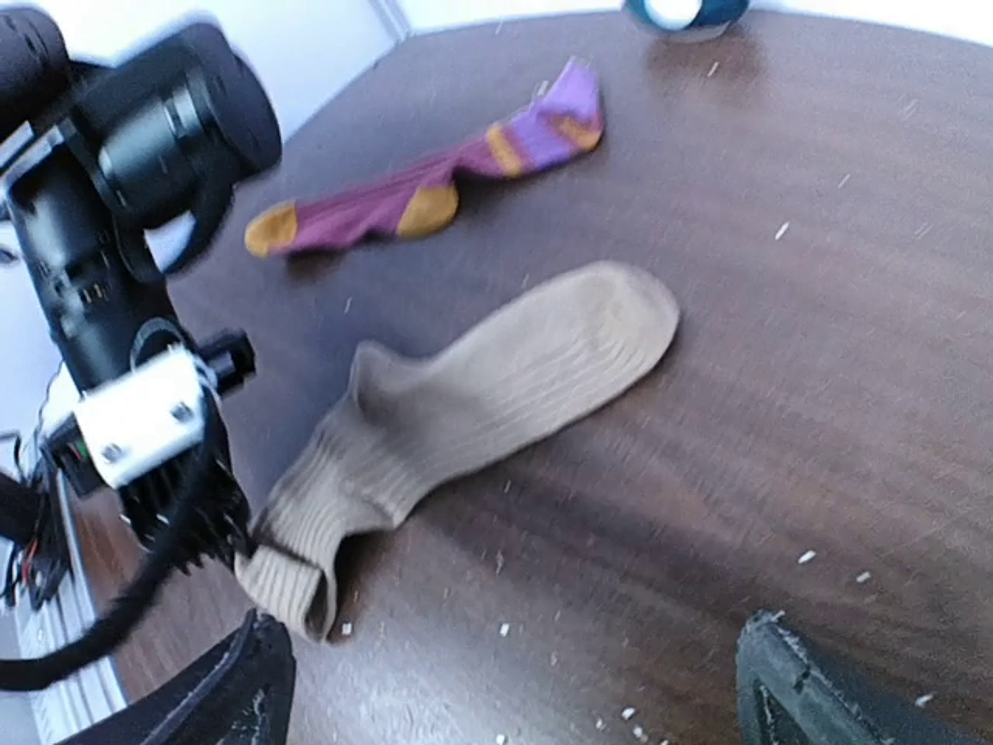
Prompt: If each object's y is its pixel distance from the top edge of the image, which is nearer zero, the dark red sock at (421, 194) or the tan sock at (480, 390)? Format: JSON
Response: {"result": "the dark red sock"}

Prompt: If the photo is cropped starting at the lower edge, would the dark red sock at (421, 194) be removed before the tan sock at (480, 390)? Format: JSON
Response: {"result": "no"}

